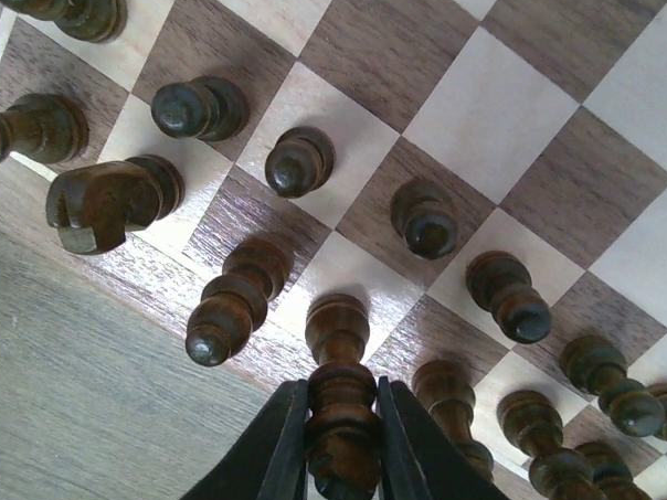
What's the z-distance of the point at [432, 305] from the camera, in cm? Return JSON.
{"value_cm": 12.0}
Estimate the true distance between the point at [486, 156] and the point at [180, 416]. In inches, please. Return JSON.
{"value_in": 5.7}
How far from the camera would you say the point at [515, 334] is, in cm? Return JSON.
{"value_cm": 9.4}
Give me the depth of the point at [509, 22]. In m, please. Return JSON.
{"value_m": 0.097}
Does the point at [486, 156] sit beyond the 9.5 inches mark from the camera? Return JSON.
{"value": false}
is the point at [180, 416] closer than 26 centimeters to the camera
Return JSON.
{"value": true}
